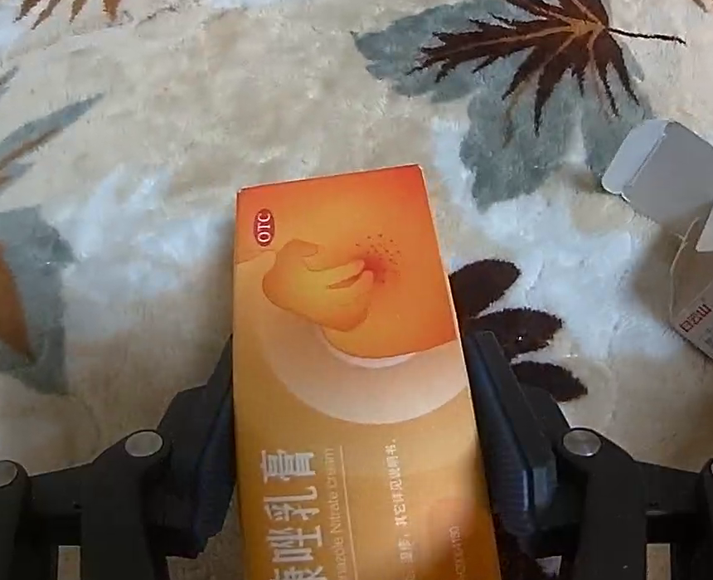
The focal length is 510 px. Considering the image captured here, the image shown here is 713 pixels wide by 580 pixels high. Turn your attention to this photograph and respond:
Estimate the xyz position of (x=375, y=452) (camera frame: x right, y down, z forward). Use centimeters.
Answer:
(0.3, 3.0, 9.0)

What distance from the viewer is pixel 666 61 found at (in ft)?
0.570

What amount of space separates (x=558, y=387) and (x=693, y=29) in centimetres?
19.6

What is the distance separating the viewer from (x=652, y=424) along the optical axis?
0.114m

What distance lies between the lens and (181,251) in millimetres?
133

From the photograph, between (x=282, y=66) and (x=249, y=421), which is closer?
(x=249, y=421)

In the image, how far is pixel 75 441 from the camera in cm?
10.9

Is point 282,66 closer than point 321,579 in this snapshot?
No

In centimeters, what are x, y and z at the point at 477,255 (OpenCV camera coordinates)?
(3.3, -0.9, 13.5)

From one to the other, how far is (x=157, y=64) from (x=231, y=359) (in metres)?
0.120

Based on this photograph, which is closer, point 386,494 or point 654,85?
point 386,494

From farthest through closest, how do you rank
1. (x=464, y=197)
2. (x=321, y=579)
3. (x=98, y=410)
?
(x=464, y=197), (x=98, y=410), (x=321, y=579)

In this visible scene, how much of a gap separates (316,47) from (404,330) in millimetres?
118

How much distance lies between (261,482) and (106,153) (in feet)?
0.378

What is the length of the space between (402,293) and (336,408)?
0.027 m

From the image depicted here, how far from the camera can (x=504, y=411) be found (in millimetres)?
88

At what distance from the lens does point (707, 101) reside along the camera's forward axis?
16.5cm

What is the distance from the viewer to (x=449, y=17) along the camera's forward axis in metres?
0.177

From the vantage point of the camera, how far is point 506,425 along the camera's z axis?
85mm

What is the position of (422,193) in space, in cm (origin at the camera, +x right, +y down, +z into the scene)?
(1.5, -2.2, 11.5)

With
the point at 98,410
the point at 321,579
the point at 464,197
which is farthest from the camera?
the point at 464,197

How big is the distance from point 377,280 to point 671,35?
0.195 meters

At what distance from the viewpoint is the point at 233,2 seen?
176mm
